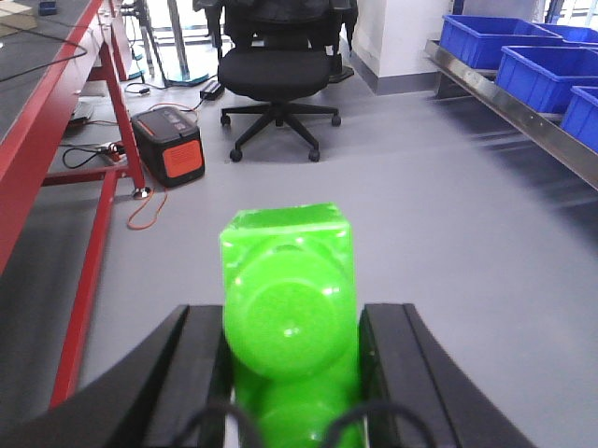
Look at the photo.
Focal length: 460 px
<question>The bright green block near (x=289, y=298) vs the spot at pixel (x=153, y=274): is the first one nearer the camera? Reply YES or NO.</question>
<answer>YES</answer>
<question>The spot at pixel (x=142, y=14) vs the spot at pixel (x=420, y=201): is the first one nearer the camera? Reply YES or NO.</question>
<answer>NO</answer>
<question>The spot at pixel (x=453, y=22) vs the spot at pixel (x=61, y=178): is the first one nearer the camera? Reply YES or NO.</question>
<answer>NO</answer>
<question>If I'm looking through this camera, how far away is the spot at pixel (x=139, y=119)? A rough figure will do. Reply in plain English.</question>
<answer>Estimated at 7 feet.</answer>
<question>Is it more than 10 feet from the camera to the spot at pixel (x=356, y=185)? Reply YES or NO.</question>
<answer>NO</answer>
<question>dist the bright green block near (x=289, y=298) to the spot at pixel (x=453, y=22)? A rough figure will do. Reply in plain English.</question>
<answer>That's roughly 8 feet.</answer>
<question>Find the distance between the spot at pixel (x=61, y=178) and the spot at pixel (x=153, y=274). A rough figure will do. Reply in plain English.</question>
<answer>Around 2 feet, point to point.</answer>
